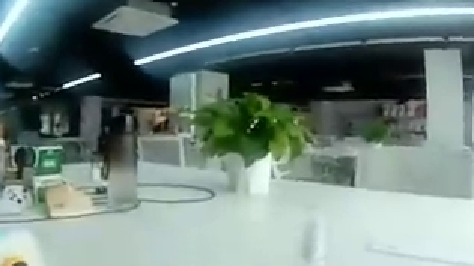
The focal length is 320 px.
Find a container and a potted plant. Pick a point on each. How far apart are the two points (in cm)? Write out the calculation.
Container: at (313, 248), depth ≈ 28.5 cm
Potted plant: at (250, 143), depth ≈ 91.4 cm
Gap in the image plane ≈ 12.4 cm
Depth gap = 91.4 - 28.5 = 62.9 cm
Straight-line distance = sqrt(gap in the image plane^2 + depth gap^2) = sqrt(12.4^2 + 62.9^2) = 64.1 cm
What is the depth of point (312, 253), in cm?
28.5
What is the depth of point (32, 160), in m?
0.753
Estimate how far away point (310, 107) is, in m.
5.357
